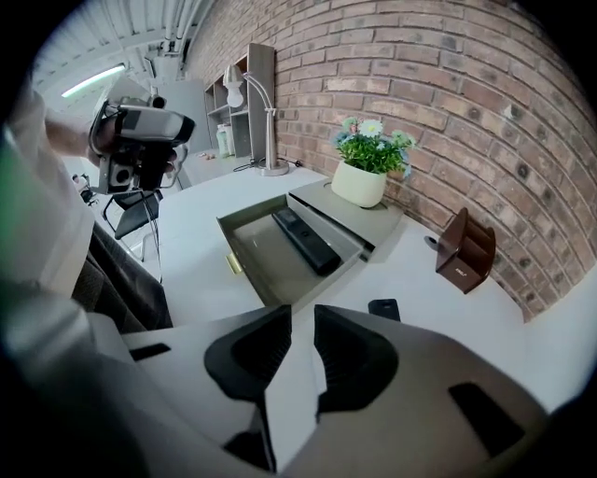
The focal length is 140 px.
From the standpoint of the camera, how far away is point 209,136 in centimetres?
126.3

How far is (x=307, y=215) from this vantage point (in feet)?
1.018

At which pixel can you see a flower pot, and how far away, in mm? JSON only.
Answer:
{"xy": [359, 182], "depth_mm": 276}

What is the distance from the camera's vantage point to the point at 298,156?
24.15 inches

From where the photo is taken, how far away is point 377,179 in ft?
0.853

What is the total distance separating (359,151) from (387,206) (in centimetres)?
15.6

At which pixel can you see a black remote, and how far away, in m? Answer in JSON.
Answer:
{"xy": [305, 240], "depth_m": 0.253}

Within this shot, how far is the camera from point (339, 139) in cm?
31.2

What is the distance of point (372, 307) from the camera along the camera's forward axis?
0.179 meters

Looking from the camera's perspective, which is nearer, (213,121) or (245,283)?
(245,283)

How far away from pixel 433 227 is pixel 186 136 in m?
0.569

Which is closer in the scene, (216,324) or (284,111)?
(216,324)

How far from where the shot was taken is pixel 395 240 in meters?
0.306

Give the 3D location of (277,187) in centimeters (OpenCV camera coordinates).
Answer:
(-8.3, -17.4, 45.8)

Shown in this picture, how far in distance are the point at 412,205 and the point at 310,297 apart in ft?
1.375

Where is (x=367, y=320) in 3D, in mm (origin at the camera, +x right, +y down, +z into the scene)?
(40, 50, 75)

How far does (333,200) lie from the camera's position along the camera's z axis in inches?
12.49

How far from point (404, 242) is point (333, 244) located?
192mm

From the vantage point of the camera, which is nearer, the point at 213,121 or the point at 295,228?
the point at 295,228

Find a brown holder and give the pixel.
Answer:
(466, 247)
